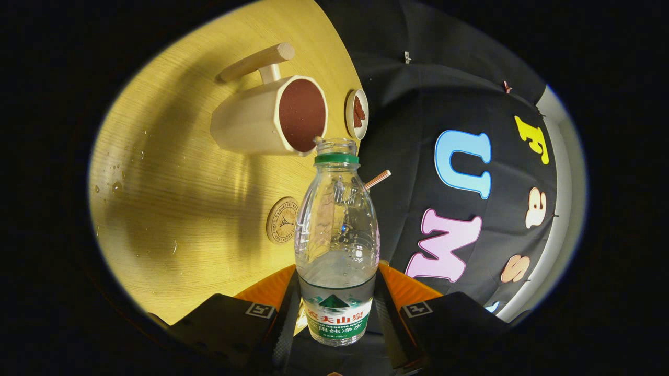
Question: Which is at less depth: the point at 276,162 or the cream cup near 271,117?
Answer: the cream cup near 271,117

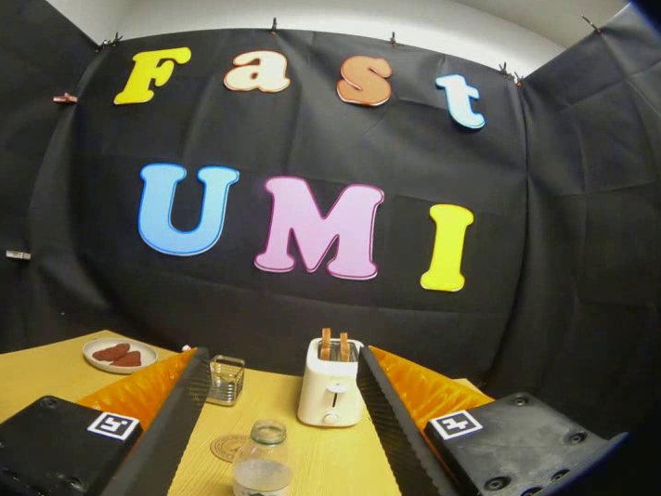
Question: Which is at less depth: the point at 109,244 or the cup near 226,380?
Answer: the cup near 226,380

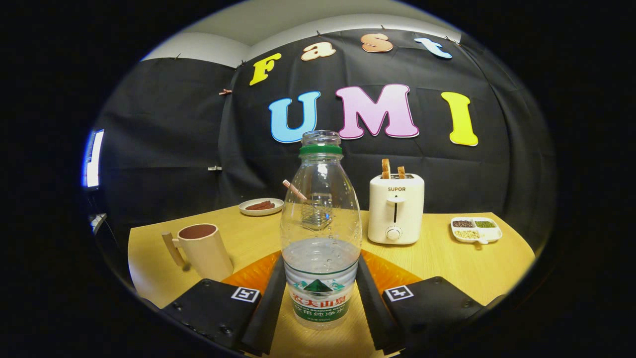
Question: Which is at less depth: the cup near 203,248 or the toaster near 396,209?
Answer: the cup

